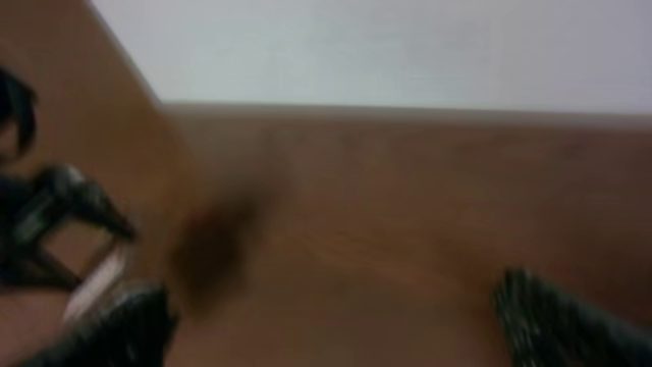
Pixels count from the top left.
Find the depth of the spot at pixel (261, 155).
Around 0.642 m.
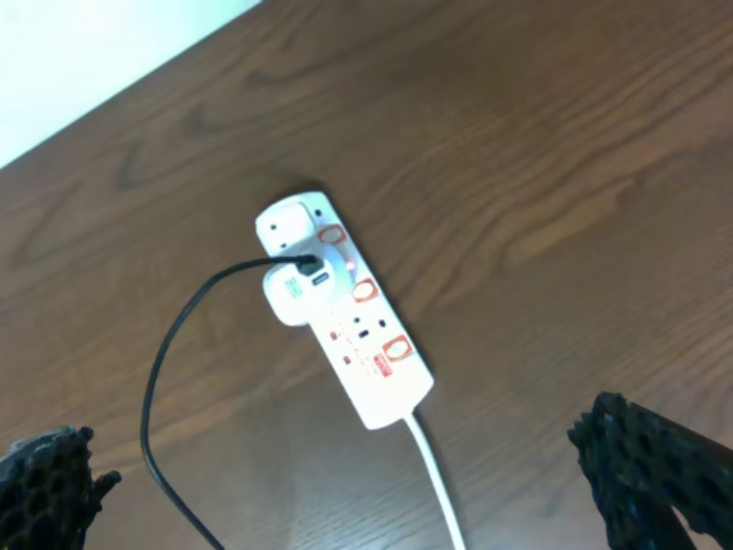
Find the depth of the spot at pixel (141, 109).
Around 0.484 m.
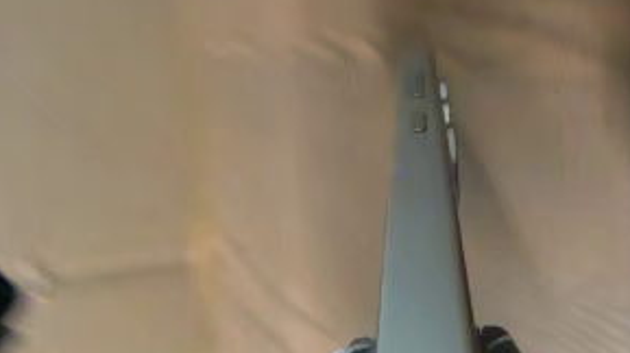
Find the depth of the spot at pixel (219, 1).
Around 0.670 m.
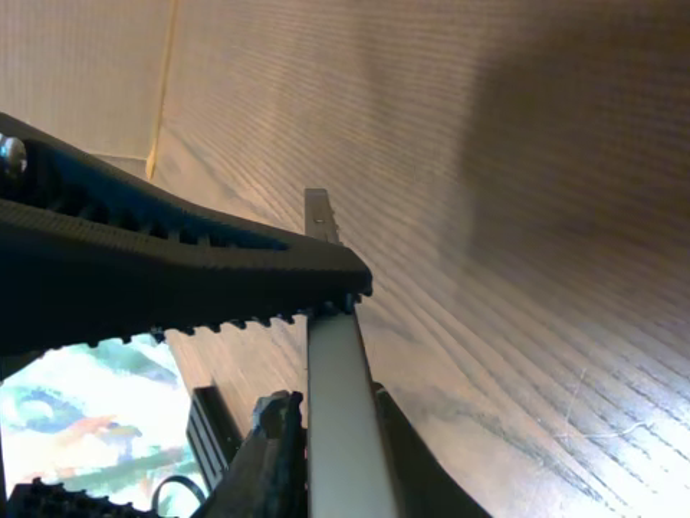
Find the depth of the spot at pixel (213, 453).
Around 0.405 m.
